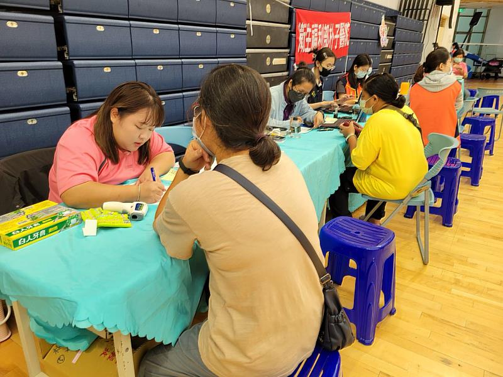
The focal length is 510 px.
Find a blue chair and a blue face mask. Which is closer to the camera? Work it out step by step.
Blue chair: pixel (422, 190), depth ~ 268.5 cm
Blue face mask: pixel (200, 140), depth ~ 149.0 cm
Depths: 149.0 < 268.5
Answer: blue face mask
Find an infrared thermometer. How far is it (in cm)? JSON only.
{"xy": [128, 209], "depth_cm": 177.9}
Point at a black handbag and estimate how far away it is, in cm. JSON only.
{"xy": [332, 303], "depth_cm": 148.6}
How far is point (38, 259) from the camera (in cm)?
151.2
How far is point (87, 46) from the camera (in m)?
2.705
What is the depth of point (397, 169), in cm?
256.6
